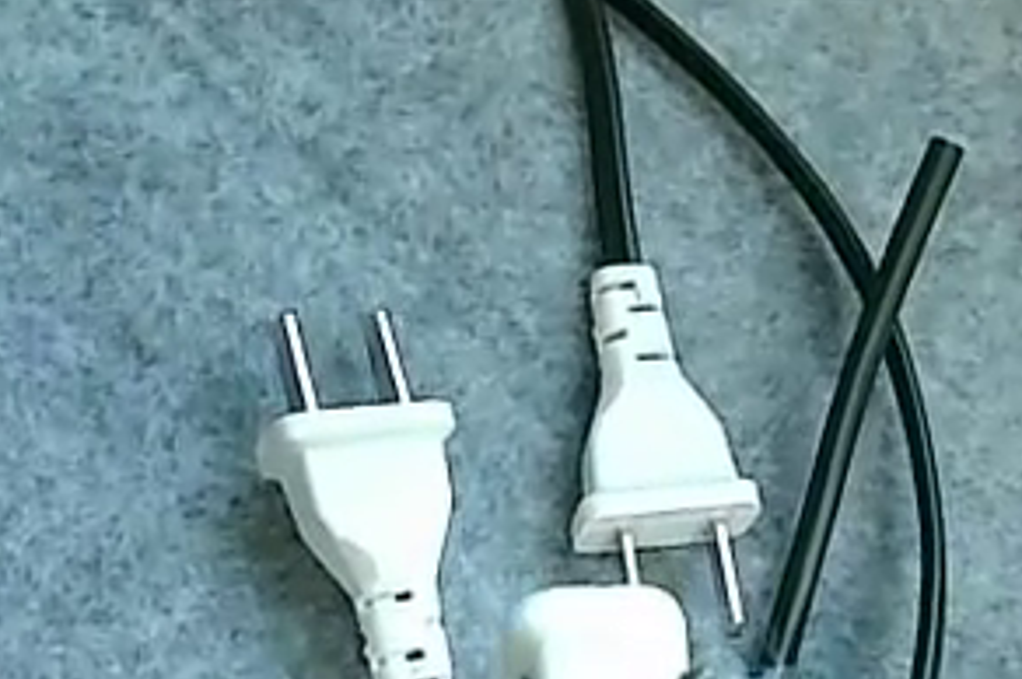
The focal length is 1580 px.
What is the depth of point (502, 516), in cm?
21.2
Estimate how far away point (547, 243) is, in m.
0.225
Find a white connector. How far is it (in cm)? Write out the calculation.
Position in the image: (358, 467)
Edge pixels: (295, 516), (449, 516)
Apparent size = 449 - 295 = 154 px
Real size: about 1.9 cm
Distance from the camera = focal length * real size / apparent size = 1580 * 1.9 / 154 = 19.5 cm
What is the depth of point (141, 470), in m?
0.201
